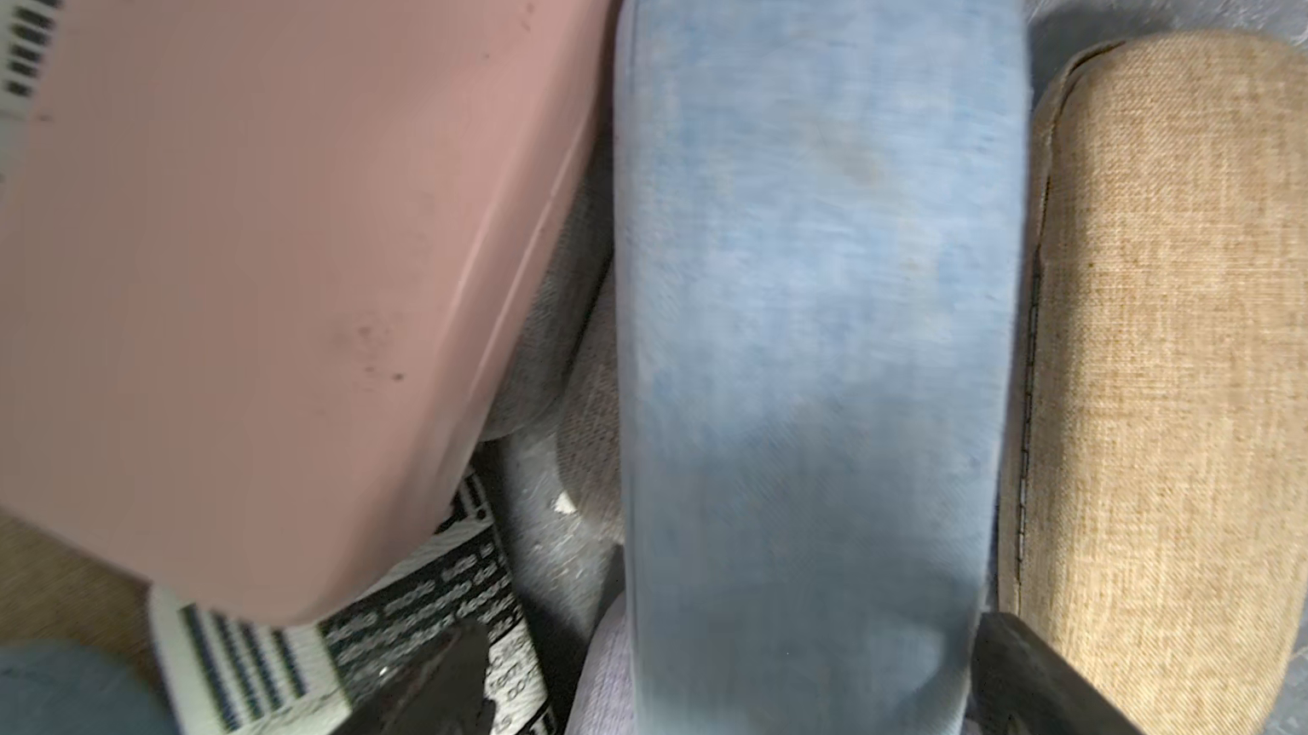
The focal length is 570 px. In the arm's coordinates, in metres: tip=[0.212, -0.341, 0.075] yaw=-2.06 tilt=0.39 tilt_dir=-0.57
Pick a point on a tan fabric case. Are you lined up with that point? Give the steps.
Tan fabric case: pixel (1191, 134)
Where the gripper would land: (733, 660)
Offset right in the image ≈ 0.091 m
Offset up in the image ≈ 0.086 m
Image right, in the arm's axes = (cos(yaw), sin(yaw)) = (cos(-2.06), sin(-2.06)) = (-0.470, -0.883)
Image up, in the arm's axes = (-sin(yaw), cos(yaw)) = (0.883, -0.470)
Move = offset right * image right + offset up * image up = 0.091 * (-0.470, -0.883) + 0.086 * (0.883, -0.470) = (0.033, -0.121) m
Goal = tip + move = (0.212, -0.341) + (0.033, -0.121) = (0.245, -0.462) m
Distance to move = sqrt(0.033^2 + (-0.121)^2) = 0.125 m
Lined up (within 0.02 m)? 0.125 >= 0.02, so no
